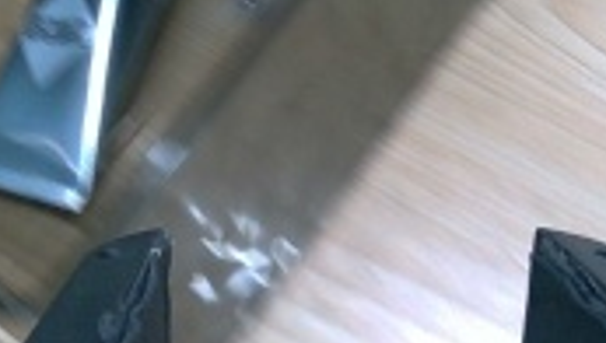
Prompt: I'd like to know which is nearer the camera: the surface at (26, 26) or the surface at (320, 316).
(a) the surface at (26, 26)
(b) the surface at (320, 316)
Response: (b) the surface at (320, 316)

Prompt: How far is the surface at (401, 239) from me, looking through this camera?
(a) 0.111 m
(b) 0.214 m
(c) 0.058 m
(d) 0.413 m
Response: (b) 0.214 m

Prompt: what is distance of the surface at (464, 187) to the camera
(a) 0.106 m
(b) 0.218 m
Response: (b) 0.218 m

